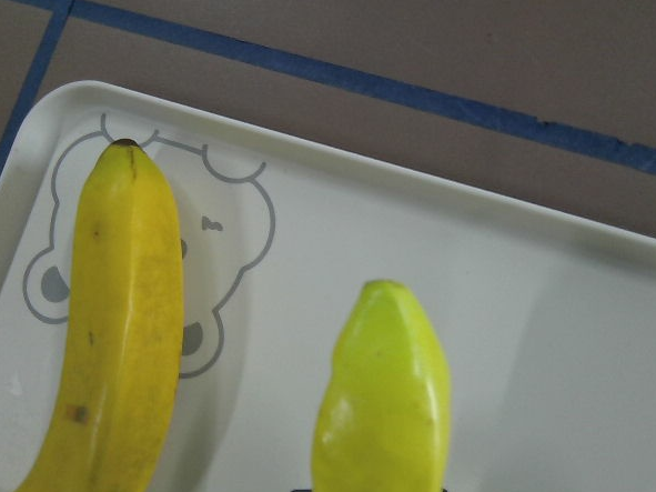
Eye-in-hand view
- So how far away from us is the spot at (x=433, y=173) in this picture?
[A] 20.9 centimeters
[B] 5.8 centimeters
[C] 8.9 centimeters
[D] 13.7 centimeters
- A
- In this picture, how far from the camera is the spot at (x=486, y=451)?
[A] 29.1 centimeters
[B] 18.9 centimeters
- B
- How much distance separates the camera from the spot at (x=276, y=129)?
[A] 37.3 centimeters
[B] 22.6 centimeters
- B
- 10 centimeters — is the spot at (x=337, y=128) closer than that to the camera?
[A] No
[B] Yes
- A
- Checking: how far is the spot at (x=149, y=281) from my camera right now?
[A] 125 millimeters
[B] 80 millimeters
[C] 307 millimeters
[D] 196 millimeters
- D
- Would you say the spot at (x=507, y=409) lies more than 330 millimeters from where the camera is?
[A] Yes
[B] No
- B
